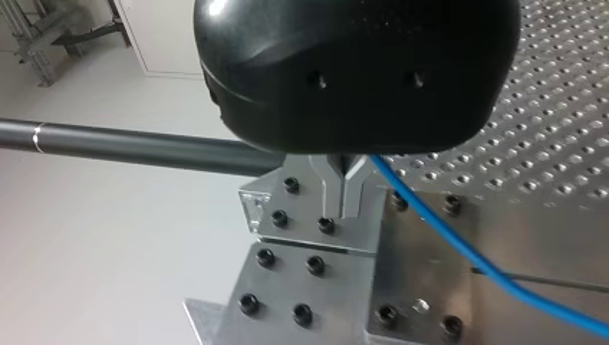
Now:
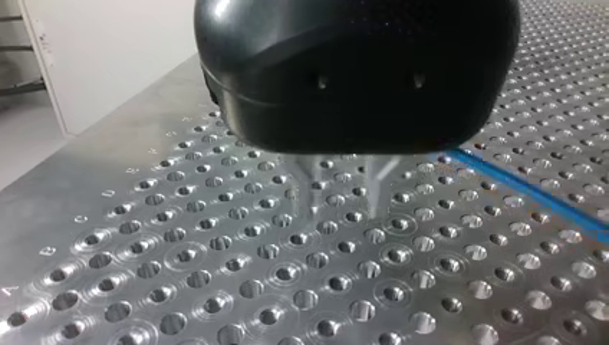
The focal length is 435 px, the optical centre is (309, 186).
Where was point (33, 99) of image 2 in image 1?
[107, 41]
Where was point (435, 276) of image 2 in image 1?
[576, 136]
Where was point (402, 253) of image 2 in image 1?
[554, 126]
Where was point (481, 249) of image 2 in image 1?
[599, 120]
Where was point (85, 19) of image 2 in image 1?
out of view
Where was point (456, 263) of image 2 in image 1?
[586, 129]
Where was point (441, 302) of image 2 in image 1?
[582, 148]
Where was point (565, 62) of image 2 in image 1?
out of view
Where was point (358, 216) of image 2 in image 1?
[521, 108]
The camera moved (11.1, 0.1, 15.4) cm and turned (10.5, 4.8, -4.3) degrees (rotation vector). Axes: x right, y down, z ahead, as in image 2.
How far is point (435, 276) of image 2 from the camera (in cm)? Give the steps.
In image 1: (576, 136)
Lens distortion: small
Corrected for the turn = (576, 136) rotated by (-10.5, -4.8, 4.3) degrees = (528, 234)
Disparity in x = 528 − 435 = 93 px
Pixels from centre = 528 − 309 = 219 px
Depth = (focal length × move right − pixels from centre × move ahead) ÷ disparity = (435 × 11.1 − 219 × 15.4) ÷ 93 = (4828.5 − 3372.6) ÷ 93 = 1455.9 ÷ 93 = 15.7 cm
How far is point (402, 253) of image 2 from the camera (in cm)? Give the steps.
In image 1: (554, 126)
Lens distortion: small
Corrected for the turn = (554, 126) rotated by (-10.5, -4.8, 4.3) degrees = (508, 223)
Disparity in x = 508 − 402 = 106 px
Pixels from centre = 508 − 309 = 199 px
Depth = (focal length × move right − pixels from centre × move ahead) ÷ disparity = (435 × 11.1 − 199 × 15.4) ÷ 106 = (4828.5 − 3064.6) ÷ 106 = 1763.9 ÷ 106 = 16.6 cm
